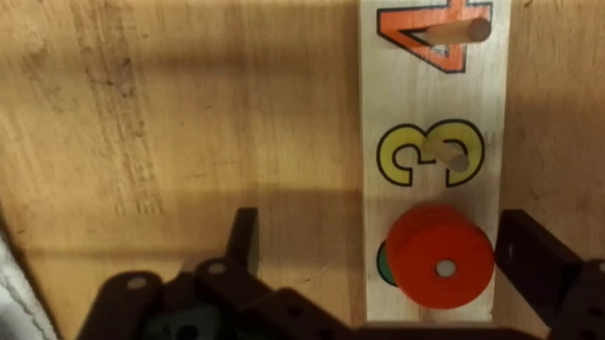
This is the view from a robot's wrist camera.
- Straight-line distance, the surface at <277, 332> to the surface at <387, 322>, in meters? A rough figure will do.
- 0.13 m.
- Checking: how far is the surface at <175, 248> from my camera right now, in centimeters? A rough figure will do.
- 20 cm.
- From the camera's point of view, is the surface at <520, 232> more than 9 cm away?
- Yes.
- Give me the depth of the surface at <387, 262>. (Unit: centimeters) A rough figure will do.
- 18 cm.
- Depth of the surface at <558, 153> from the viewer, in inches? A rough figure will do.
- 7 in.
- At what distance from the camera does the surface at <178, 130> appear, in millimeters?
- 185 mm.
